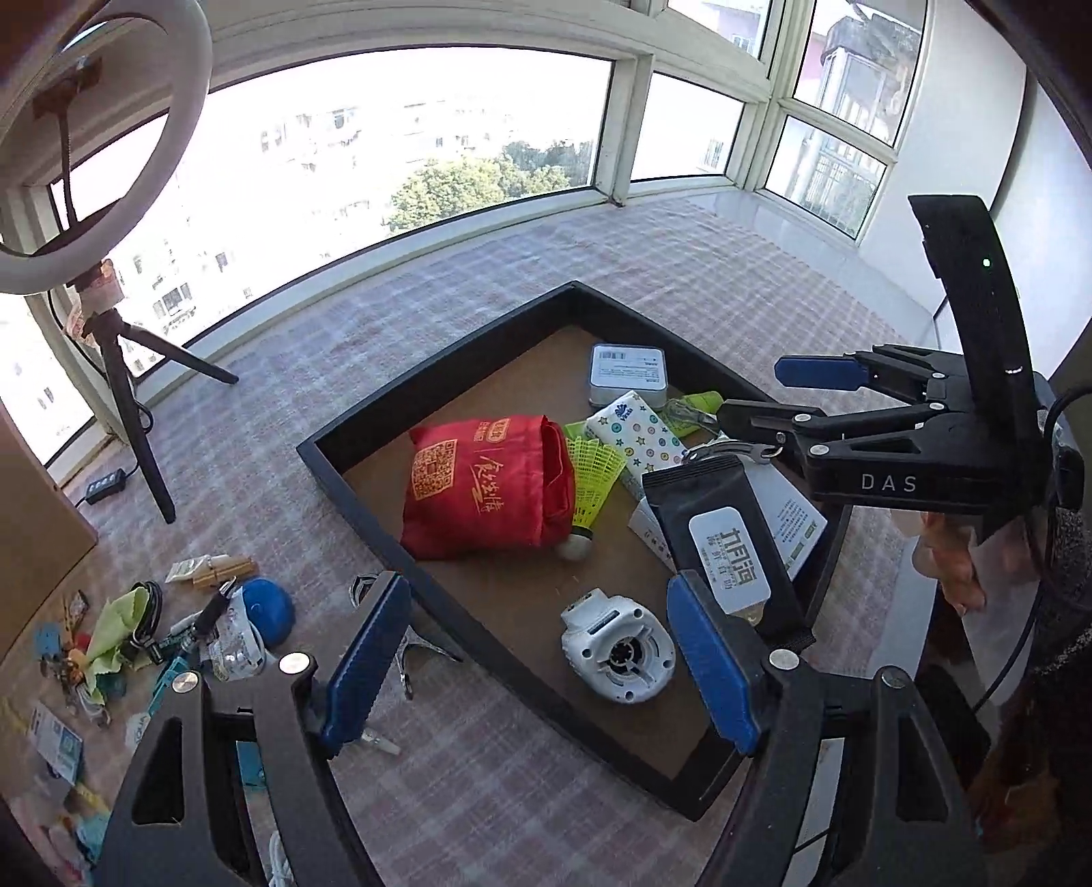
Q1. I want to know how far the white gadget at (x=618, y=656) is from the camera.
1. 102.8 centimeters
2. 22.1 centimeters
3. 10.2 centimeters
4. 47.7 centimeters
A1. 2. 22.1 centimeters

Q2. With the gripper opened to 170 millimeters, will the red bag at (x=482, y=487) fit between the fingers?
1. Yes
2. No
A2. 1. Yes

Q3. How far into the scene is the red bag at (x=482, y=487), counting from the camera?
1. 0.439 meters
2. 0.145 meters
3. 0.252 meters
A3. 3. 0.252 meters

